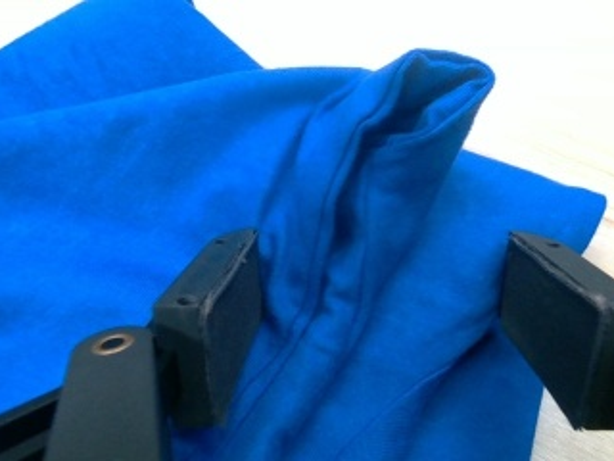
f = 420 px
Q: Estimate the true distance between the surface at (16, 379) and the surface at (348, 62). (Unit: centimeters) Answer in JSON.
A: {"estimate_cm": 14.1}
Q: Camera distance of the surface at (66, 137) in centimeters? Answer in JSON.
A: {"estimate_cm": 9.8}
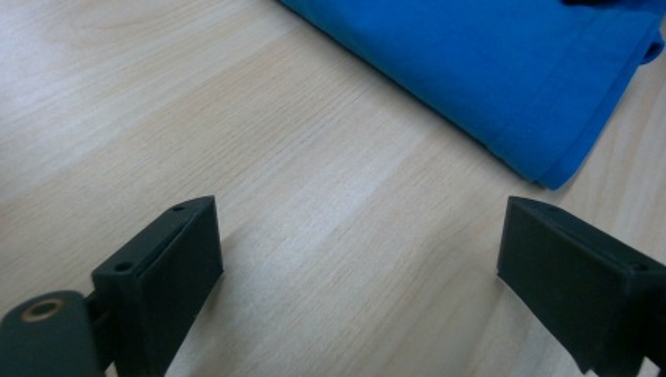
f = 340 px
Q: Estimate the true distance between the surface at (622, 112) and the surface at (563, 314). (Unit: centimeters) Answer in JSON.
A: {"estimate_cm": 11.8}
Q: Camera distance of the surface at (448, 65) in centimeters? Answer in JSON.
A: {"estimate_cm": 12.7}
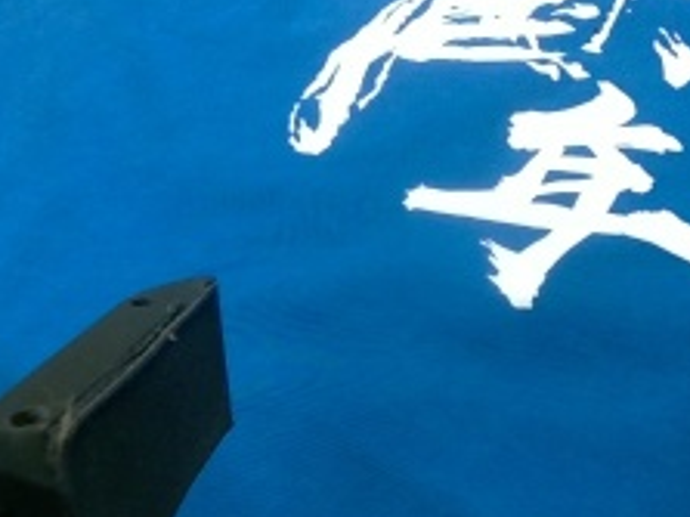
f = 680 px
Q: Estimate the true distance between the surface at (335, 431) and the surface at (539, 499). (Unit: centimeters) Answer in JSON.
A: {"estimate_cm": 3.6}
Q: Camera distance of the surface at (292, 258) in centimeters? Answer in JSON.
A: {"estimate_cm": 14.3}
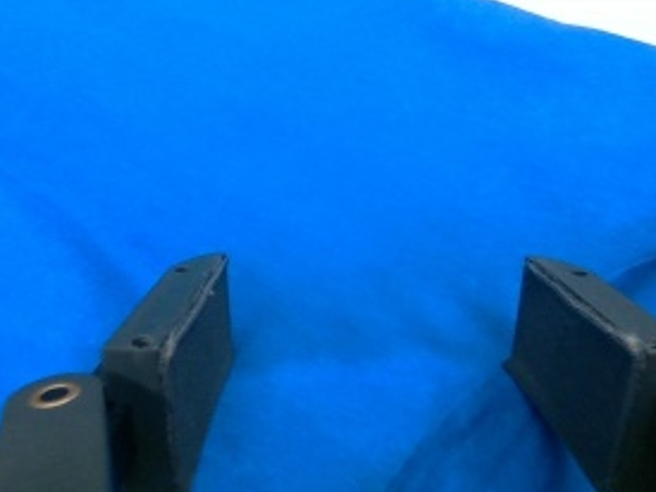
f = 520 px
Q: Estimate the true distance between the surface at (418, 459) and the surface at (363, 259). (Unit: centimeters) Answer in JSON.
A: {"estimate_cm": 4.0}
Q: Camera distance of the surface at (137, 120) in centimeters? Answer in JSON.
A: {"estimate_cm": 13.6}
